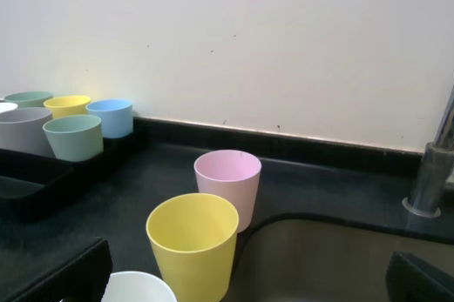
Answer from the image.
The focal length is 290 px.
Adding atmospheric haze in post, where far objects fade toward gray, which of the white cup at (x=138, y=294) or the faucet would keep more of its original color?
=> the white cup
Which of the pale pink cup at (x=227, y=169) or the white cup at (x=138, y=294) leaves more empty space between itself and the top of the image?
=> the white cup
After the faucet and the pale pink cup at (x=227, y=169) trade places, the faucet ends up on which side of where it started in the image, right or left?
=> left
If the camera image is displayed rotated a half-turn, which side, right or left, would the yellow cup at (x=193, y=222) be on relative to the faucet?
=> right
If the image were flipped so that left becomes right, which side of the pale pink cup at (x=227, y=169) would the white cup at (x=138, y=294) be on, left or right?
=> right
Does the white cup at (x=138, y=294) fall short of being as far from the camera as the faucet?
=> yes
